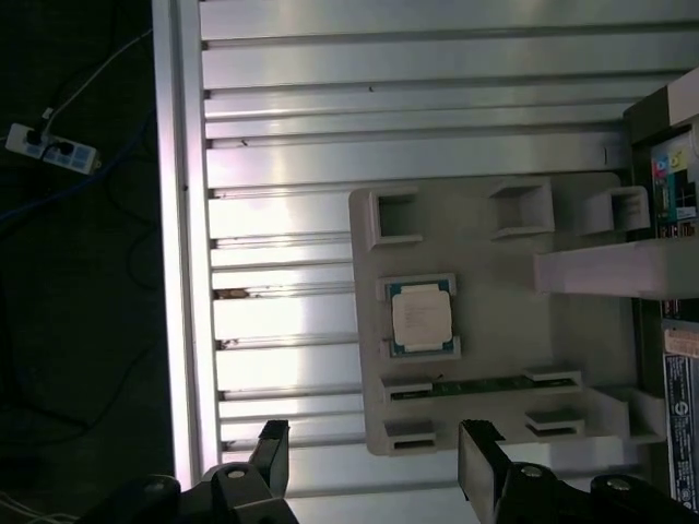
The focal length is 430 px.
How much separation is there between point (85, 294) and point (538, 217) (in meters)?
1.19

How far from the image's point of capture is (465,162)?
34.3 cm

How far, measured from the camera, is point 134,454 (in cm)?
114.7

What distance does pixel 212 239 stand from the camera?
1.120 feet

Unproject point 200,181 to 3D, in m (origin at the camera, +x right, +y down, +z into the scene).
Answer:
(-0.116, -0.068, 0.339)

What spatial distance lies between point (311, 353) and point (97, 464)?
1130 mm

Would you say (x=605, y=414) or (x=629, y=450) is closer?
(x=605, y=414)

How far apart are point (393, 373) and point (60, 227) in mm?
1156

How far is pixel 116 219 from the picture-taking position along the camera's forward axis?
1147mm

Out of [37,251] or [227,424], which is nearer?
[227,424]

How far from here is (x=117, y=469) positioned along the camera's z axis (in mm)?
1147

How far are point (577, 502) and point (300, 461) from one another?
271mm

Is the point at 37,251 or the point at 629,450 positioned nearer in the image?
the point at 629,450

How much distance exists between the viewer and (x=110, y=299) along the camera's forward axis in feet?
3.76

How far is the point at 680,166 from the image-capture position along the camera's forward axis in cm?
30.1

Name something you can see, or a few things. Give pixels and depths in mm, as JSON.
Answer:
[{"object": "grey plastic tray", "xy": [481, 262], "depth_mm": 336}]

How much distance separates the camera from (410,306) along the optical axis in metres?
0.32

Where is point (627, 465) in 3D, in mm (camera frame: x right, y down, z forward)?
(225, 158, 343)
